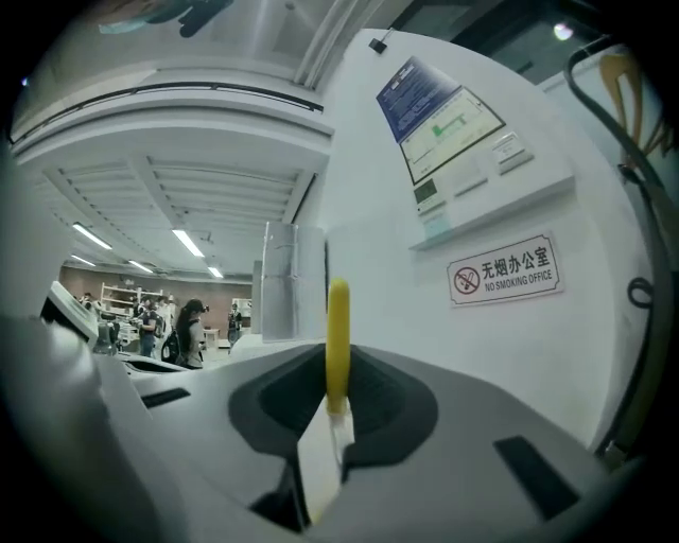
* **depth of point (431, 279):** 0.42 m.
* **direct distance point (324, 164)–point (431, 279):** 1.33 m.
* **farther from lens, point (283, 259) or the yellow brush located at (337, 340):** Point (283, 259).
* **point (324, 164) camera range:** 1.27 m.
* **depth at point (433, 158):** 0.36 m.
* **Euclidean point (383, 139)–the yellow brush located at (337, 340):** 0.84 m.
